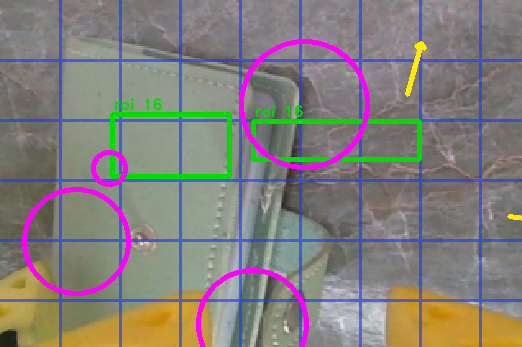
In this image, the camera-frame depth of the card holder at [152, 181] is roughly 14.6 cm.
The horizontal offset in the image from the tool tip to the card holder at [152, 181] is 4.1 cm left.
